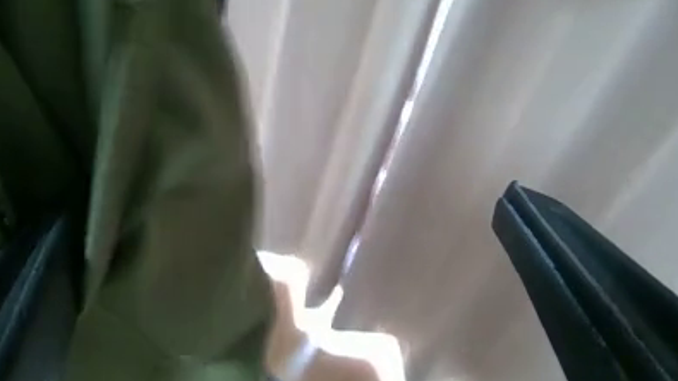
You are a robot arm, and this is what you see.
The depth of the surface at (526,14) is 0.612m.
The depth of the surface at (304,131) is 0.886m.
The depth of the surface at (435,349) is 0.960m.
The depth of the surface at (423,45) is 0.683m.
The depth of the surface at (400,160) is 0.790m.
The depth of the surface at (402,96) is 0.735m.
